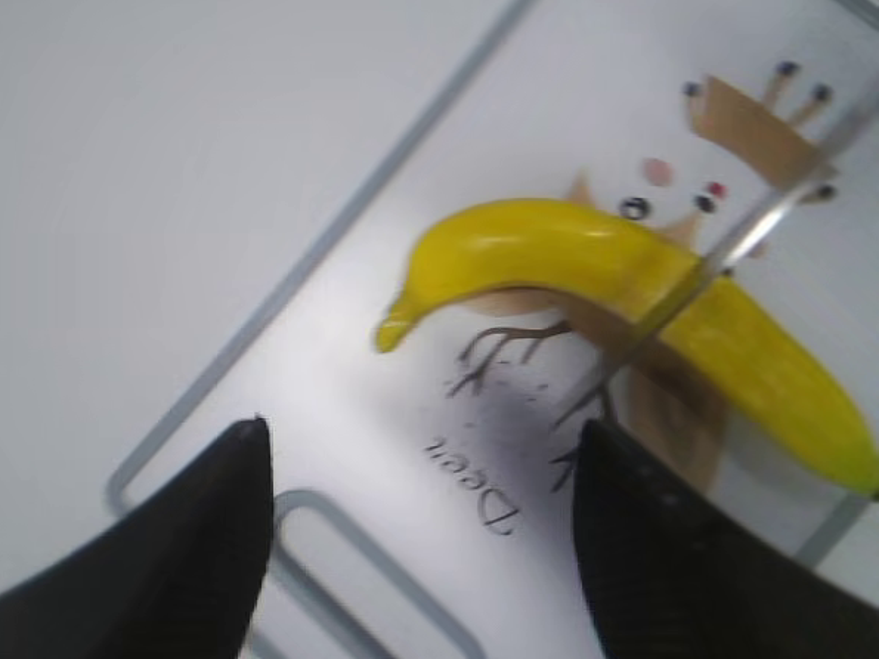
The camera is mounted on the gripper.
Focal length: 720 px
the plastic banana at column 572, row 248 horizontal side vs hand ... Right
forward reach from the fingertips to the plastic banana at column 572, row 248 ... 16cm
